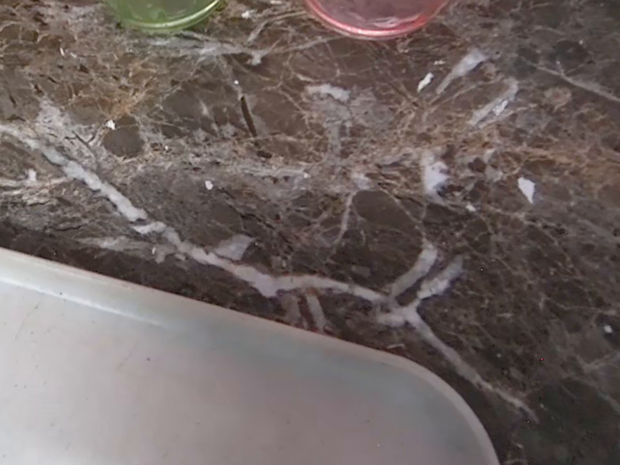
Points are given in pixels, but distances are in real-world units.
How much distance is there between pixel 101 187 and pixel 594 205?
17.2cm

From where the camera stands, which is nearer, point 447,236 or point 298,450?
point 298,450

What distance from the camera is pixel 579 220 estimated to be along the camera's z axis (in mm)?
214

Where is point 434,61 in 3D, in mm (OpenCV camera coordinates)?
(43, -61, 224)

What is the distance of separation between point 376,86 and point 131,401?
0.142 m

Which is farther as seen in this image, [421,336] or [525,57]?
[525,57]

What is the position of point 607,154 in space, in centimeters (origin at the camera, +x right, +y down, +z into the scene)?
(9.7, -2.6, 22.2)

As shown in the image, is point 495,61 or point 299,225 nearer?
point 299,225

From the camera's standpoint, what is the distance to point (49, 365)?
17.1cm

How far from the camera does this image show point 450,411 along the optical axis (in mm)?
178

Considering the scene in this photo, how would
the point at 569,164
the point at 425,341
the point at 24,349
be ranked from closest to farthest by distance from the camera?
the point at 24,349
the point at 425,341
the point at 569,164

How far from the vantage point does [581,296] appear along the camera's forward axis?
20.8 centimetres

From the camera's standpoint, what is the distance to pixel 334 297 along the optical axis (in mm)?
195

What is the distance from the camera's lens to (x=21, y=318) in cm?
17.3

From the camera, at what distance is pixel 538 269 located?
0.682ft

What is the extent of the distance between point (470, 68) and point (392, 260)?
0.254 feet

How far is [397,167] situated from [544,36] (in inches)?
2.98

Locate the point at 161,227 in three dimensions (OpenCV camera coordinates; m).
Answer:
(-0.056, -0.001, 0.193)

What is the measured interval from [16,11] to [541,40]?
0.695 ft

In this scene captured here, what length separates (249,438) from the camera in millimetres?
176

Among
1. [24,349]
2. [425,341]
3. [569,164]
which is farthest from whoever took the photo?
[569,164]

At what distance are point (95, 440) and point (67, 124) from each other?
11.3cm

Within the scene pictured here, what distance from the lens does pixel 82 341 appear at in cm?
17.4
